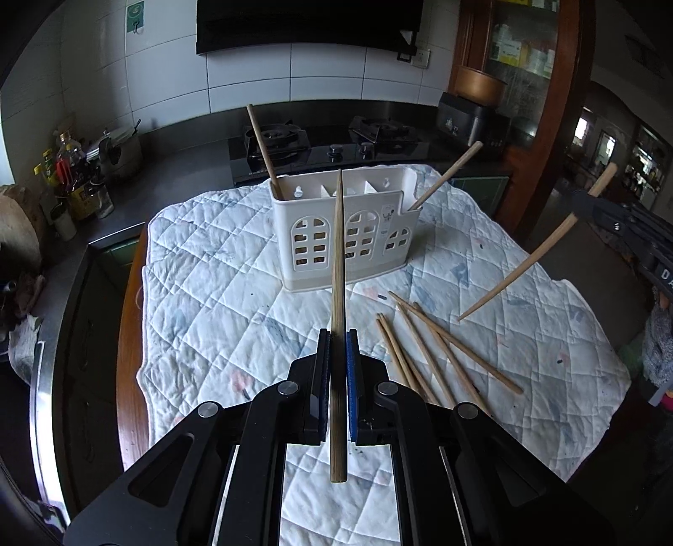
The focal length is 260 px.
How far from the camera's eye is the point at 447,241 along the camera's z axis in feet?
1.510

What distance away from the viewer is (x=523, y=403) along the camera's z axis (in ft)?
0.810

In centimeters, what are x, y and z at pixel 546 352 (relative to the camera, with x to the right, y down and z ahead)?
(32.7, 12.8, 29.9)

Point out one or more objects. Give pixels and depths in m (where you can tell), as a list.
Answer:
- chopstick [338, 260]: 0.156 m
- white utensil holder [350, 234]
- quilted cloth [210, 302]: 0.336 m

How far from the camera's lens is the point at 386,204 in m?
0.297

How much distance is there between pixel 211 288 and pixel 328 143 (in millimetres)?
691

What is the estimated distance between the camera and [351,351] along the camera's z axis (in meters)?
0.103

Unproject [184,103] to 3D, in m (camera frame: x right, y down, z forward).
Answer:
(-0.599, -0.651, 0.712)

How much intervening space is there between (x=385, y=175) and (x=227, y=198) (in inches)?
13.91

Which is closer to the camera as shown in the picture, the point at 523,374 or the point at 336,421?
the point at 336,421

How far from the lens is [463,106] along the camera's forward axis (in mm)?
801

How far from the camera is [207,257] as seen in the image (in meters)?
0.395

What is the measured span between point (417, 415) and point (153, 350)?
0.347m

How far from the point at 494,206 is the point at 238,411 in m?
1.283

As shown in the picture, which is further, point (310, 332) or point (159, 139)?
point (159, 139)

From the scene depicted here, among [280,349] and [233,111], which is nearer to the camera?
[280,349]

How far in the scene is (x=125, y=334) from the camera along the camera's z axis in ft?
0.935

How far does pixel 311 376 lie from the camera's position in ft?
0.296
